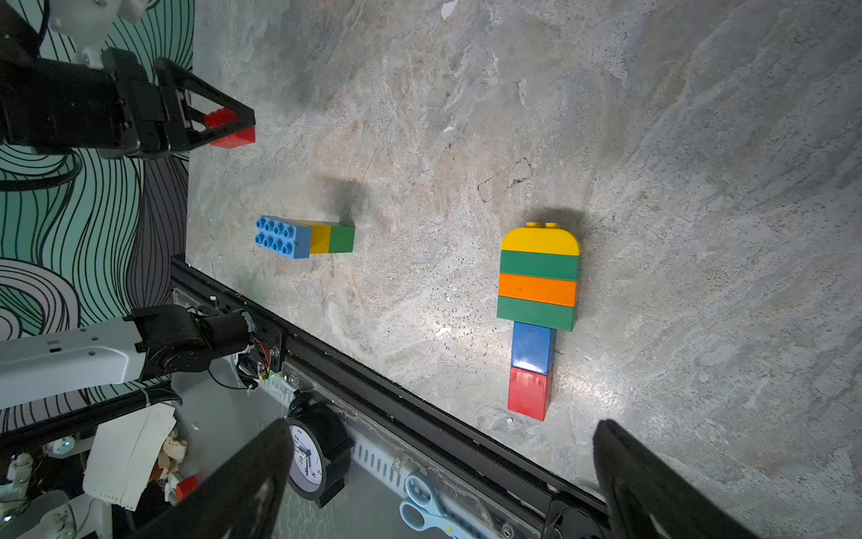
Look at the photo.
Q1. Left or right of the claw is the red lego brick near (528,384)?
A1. Right

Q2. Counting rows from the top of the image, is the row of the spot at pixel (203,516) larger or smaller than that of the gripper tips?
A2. Larger

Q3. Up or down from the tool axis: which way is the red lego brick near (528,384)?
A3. Down

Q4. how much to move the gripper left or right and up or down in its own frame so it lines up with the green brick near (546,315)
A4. Right 0.088 m, then down 0.059 m

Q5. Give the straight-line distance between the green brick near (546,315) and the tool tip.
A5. ~0.181 m

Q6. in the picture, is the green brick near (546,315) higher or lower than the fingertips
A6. Higher

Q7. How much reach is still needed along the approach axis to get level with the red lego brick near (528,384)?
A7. ~0.132 m

